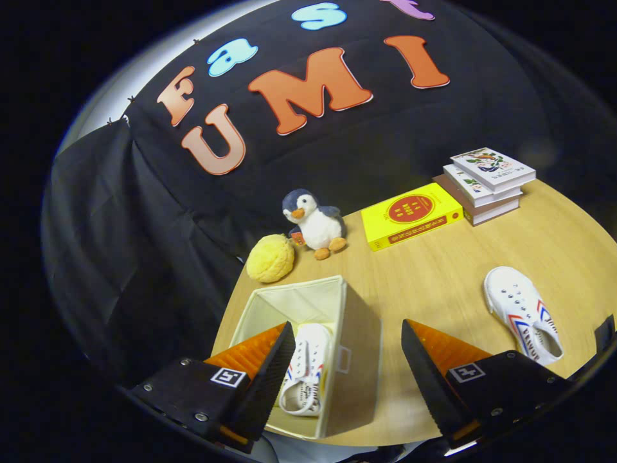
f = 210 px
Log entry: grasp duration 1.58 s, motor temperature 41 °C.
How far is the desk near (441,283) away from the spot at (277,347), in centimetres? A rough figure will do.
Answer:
The distance separating the desk near (441,283) and the spot at (277,347) is roughly 36 cm.
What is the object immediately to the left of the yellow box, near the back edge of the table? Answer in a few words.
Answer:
A plush penguin toy
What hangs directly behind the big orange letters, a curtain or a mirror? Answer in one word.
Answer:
Curtain
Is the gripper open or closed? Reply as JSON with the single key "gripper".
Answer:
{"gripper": "open"}
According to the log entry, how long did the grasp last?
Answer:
The grasp lasted 1.58 s.
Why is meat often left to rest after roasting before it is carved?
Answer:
Resting helps the meat hold on to its juices when it is cut.
